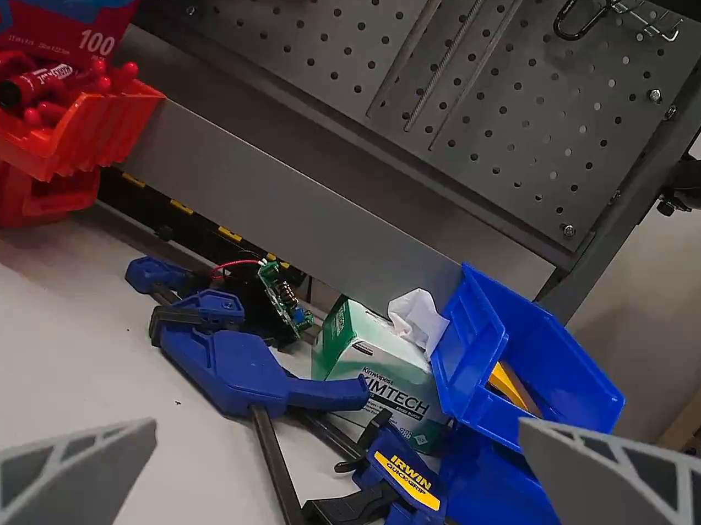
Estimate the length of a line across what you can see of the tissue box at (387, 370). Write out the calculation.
Physical size: about 8.5 cm
Edge pixels: (355, 423), (406, 340)
Apparent size = sqrt((406 - 355)^2 + (423 - 340)^2) = 97 px
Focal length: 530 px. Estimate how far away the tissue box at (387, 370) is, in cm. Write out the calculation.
Depth = focal length * physical size / apparent size = 530 * 8.5 / 97 = 46.4 cm
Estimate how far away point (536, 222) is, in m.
0.521
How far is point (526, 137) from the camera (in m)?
0.499
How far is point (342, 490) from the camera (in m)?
0.372
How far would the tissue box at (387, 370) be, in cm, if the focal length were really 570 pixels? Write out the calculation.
Depth = focal length * physical size / apparent size = 570 * 8.5 / 97 = 49.9 cm
